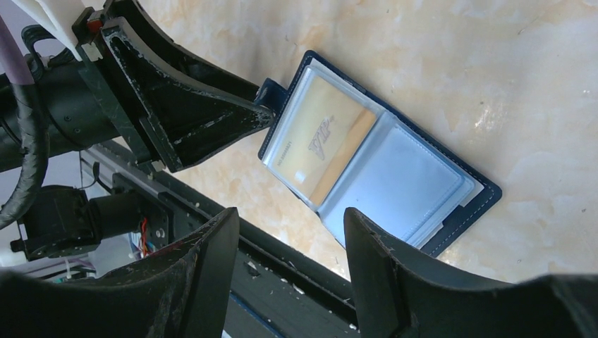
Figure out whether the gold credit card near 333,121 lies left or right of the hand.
It's right for the gold credit card near 333,121.
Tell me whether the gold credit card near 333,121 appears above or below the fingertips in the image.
In the image, the gold credit card near 333,121 is above the fingertips.
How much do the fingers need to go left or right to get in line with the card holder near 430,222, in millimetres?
I'd say 84 mm to the right.
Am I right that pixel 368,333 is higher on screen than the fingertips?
No.
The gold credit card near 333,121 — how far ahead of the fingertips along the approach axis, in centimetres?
Looks like 8.5 cm.
